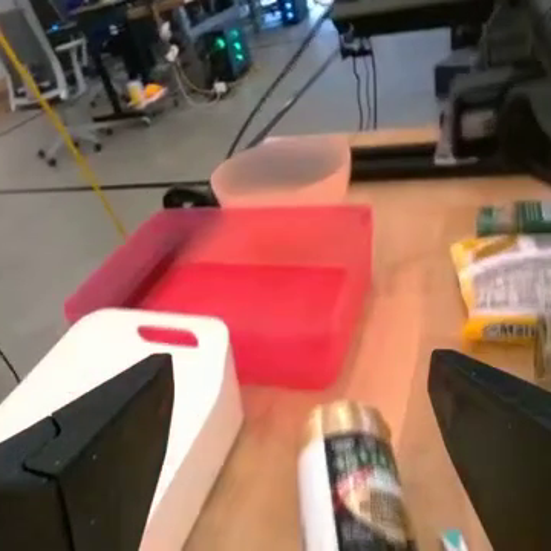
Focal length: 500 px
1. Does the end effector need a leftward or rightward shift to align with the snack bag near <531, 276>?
Confirmed: right.
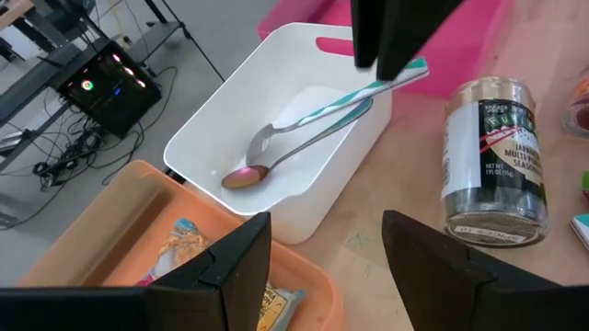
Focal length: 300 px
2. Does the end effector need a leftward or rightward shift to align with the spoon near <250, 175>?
Confirmed: left.
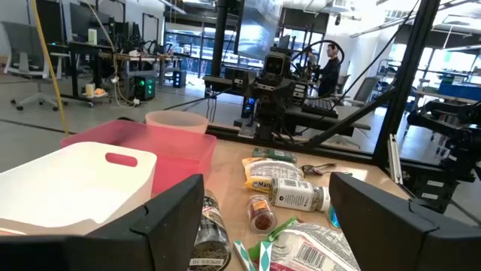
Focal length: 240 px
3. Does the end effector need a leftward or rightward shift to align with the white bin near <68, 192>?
Confirmed: left.
